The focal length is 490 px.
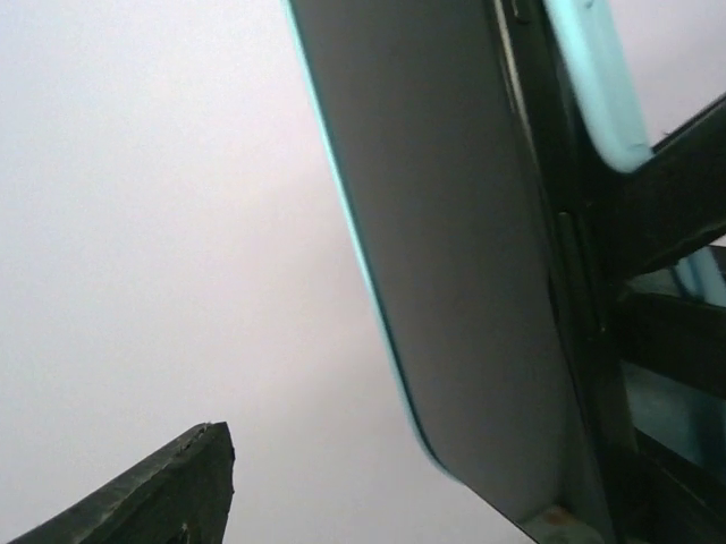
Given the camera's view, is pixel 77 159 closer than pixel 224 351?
Yes

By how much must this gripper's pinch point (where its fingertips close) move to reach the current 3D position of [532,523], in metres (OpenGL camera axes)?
(0.026, -0.017, -0.002)

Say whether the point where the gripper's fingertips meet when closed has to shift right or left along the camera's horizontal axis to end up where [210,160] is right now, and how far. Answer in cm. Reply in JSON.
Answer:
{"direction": "left", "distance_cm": 10.2}

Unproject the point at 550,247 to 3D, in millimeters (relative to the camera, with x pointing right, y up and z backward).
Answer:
(26, 3, -66)

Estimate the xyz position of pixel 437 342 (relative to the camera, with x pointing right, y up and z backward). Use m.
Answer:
(0.018, -0.017, -0.117)

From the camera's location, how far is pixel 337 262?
338mm

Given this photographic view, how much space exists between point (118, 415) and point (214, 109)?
0.232 m

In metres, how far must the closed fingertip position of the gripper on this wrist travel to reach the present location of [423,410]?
0.049

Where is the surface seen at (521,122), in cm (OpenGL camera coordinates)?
(2.1, 2.0, -6.3)

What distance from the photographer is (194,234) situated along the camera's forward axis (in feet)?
1.064

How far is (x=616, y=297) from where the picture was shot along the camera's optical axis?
69mm

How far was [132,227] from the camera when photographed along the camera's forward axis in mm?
321

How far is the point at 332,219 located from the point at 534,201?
265 millimetres

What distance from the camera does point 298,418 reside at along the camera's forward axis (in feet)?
1.254

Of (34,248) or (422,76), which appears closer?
(422,76)

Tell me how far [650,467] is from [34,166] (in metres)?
0.349

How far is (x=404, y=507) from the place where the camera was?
0.425 meters

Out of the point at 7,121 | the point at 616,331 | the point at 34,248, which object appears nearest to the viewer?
the point at 616,331

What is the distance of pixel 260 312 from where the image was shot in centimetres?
34.7

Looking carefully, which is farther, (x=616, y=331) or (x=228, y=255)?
(x=228, y=255)

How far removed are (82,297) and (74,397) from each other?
79mm

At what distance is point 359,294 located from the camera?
0.348 m

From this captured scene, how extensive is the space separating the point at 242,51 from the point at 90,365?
236 mm

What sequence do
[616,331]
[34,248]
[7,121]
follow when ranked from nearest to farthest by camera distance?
[616,331] → [7,121] → [34,248]

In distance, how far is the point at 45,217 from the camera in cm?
31.7

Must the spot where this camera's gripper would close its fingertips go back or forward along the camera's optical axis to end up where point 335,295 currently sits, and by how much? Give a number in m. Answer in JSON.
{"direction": "forward", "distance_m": 0.252}

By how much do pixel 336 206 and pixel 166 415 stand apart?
0.661 ft
